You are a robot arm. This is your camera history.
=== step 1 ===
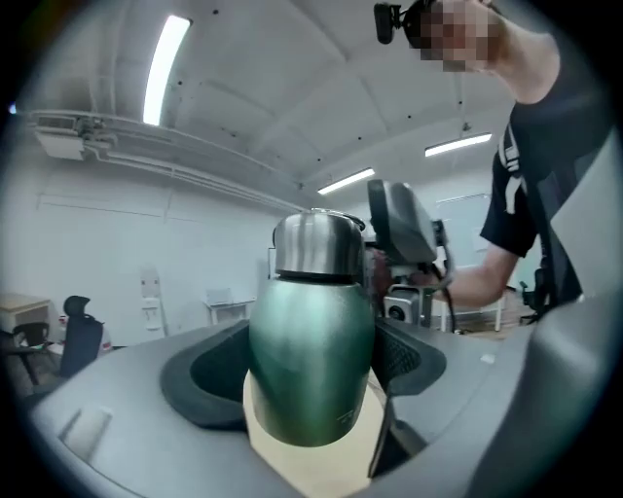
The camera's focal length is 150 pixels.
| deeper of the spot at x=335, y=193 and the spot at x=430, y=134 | the spot at x=335, y=193 |
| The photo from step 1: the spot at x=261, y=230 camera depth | 331cm |
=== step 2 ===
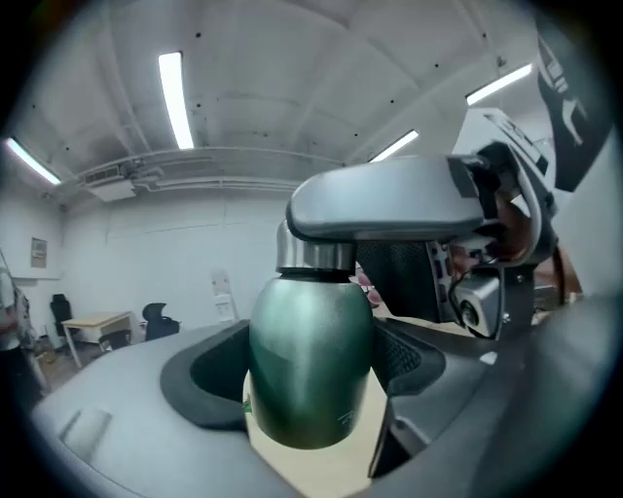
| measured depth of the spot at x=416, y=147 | 262cm |
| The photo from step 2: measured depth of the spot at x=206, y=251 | 230cm |
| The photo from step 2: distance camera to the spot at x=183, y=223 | 216cm |
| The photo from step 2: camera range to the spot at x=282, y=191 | 318cm |
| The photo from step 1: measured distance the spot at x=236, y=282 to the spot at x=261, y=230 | 132cm |
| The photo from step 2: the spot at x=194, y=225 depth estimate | 225cm |
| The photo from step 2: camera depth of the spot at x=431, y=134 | 221cm |
